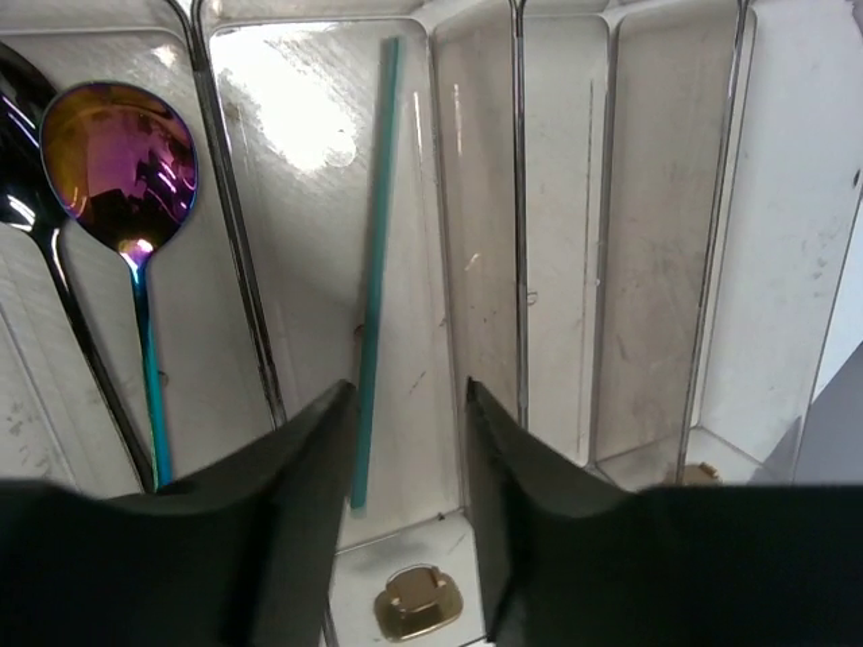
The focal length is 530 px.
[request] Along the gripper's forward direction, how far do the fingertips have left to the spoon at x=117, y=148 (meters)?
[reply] Approx. 0.042 m
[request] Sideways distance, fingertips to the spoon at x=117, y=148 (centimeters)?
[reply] Left 7.7 cm
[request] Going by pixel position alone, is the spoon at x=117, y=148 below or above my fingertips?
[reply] Above
